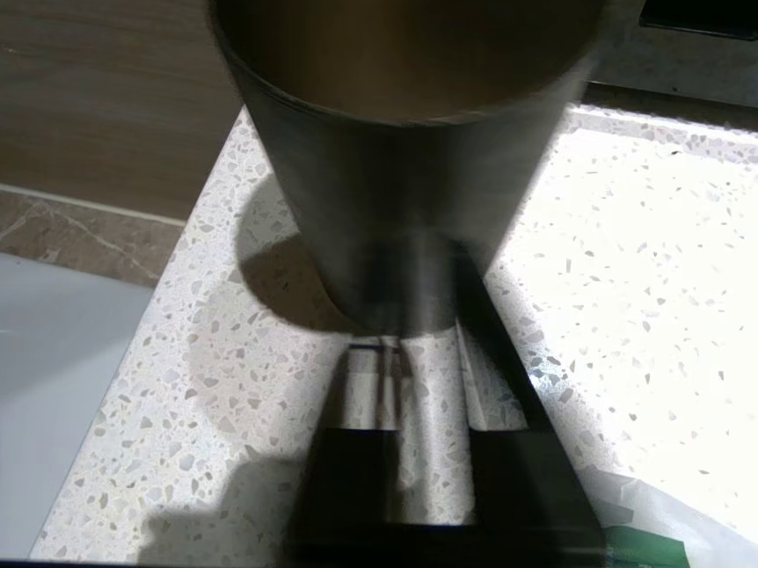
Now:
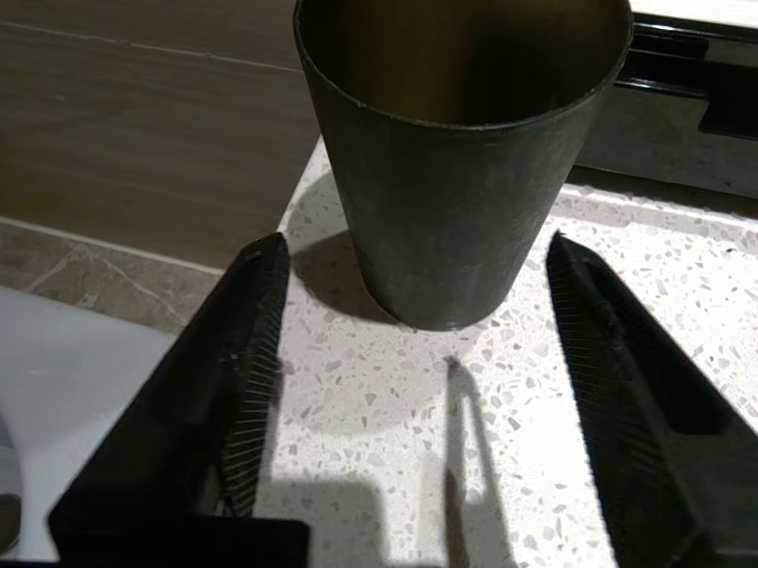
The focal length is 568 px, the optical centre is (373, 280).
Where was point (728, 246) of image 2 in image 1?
[673, 149]
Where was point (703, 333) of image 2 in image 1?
[647, 231]
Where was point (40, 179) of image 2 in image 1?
out of view
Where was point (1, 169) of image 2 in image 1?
out of view
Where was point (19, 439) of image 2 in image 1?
out of view
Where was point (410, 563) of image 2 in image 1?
hidden
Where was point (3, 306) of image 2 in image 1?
out of view
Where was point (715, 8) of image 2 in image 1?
out of view
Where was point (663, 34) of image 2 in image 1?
out of view
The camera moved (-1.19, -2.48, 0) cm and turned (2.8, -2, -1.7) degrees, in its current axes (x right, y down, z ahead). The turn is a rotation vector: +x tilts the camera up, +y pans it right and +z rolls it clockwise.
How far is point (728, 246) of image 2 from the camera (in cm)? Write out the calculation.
Match in image 1: (673, 149)
Lens distortion: small
With the camera's turn undone = (673, 149) rotated by (-2.8, 2, 1.7) degrees = (699, 185)
Parallax in y = 185 - 246 = -61 px
Pixels from centre = 185 - 280 = -95 px
Depth = (focal length * move down - pixels from centre * move ahead) / parallax = (568 * (-2.48) - (-95) * 0) / (-61) = (-1408.64 - 0) / (-61) = -1408.64 / (-61) = 23.1 cm
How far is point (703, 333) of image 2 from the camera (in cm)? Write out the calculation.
Match in image 1: (647, 231)
Lens distortion: small
With the camera's turn undone = (647, 231) rotated by (-2.8, 2, 1.7) degrees = (672, 267)
Parallax in y = 267 - 333 = -66 px
Pixels from centre = 267 - 280 = -13 px
Depth = (focal length * move down - pixels from centre * move ahead) / parallax = (568 * (-2.48) - (-13) * 0) / (-66) = (-1408.64 - 0) / (-66) = -1408.64 / (-66) = 21.3 cm
